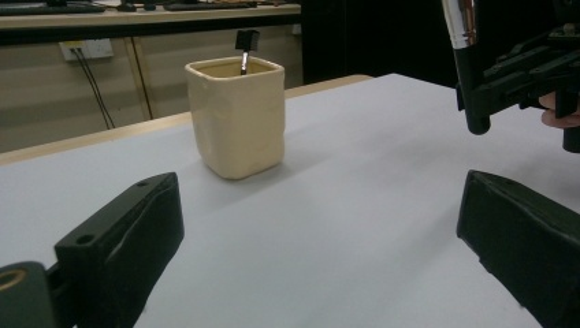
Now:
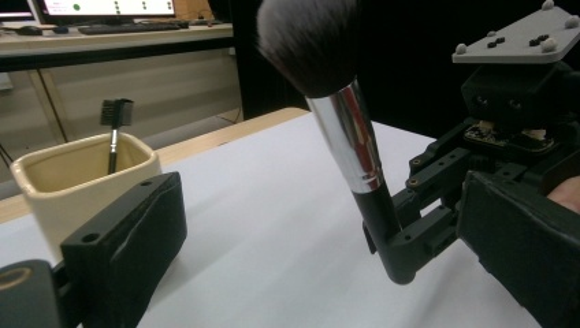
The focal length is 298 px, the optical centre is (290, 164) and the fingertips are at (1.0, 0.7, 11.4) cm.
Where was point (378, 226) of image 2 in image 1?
[467, 81]
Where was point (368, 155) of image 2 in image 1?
[468, 19]
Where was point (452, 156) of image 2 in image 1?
[533, 50]
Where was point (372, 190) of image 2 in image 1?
[467, 46]
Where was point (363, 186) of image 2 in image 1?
[461, 42]
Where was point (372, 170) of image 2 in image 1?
[469, 31]
